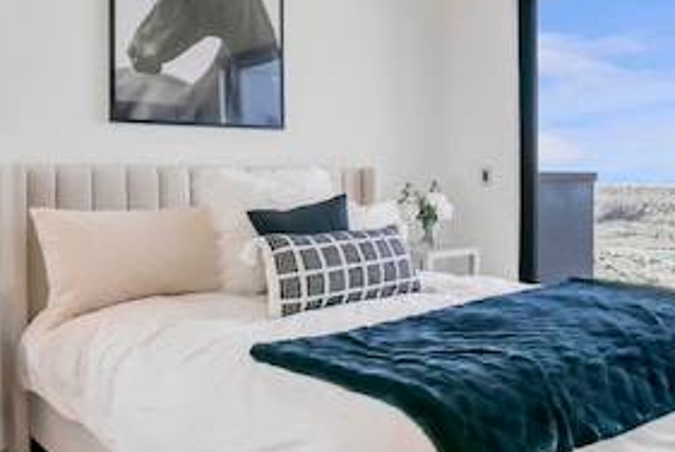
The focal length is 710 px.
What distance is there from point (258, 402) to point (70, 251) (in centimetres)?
129

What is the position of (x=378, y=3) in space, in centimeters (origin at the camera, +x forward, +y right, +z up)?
(423, 24, 134)

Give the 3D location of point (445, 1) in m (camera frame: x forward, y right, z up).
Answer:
(4.62, 0.70, 1.47)

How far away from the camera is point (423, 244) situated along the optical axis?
429 centimetres

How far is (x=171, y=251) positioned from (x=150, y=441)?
1.04 metres

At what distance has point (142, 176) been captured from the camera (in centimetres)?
311

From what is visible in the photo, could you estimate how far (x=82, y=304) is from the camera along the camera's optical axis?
252cm

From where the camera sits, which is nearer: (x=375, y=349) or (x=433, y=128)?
(x=375, y=349)

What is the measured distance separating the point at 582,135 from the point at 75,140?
2.75 m

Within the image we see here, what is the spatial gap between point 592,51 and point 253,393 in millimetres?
3237

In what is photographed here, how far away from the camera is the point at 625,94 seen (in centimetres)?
392

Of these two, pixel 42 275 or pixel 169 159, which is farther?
pixel 169 159

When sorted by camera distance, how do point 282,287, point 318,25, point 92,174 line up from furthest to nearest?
point 318,25
point 92,174
point 282,287

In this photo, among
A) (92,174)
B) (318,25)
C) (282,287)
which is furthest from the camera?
(318,25)

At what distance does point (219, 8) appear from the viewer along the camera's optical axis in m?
3.44

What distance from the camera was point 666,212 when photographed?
3.78 meters

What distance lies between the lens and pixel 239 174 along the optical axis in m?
3.17

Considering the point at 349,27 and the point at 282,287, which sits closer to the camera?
the point at 282,287

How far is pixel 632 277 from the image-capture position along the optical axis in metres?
3.98

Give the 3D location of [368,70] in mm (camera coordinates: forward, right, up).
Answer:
(4192, 179, 922)

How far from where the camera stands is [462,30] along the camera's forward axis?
4528 millimetres

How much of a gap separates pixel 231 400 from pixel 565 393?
76 cm

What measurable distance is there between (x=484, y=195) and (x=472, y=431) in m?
3.17
